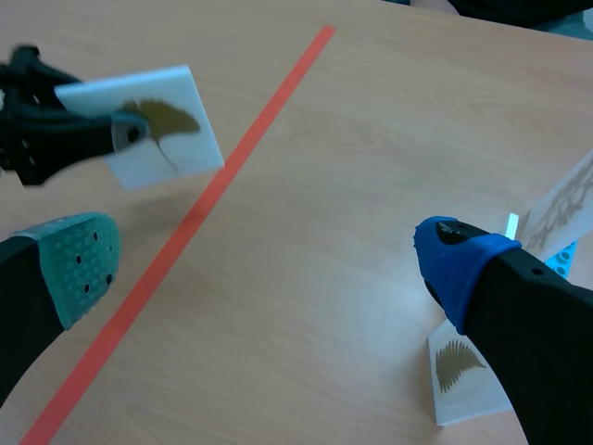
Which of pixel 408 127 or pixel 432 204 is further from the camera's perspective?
pixel 408 127

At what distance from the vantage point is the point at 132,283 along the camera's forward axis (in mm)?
334

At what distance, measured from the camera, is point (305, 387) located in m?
0.29

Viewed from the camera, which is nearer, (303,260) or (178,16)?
(303,260)

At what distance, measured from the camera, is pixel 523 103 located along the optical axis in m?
0.43

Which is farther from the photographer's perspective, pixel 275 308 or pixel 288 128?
pixel 288 128

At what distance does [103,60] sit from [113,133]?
35.1cm

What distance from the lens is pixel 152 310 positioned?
321 mm

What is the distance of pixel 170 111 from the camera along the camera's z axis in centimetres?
26.7

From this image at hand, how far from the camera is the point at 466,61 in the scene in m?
0.47

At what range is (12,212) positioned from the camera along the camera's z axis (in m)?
0.38

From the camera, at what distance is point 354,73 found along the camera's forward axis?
1.543ft

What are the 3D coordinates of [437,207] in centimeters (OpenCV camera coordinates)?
(13.7, -1.4, 36.5)

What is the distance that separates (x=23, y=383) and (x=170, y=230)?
0.563 feet

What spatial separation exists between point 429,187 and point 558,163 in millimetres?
147

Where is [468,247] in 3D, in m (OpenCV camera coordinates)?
(0.042, 0.007, 0.091)

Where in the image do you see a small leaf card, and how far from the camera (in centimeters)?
(462,366), 22.5 centimeters

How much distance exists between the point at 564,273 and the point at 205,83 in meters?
0.45
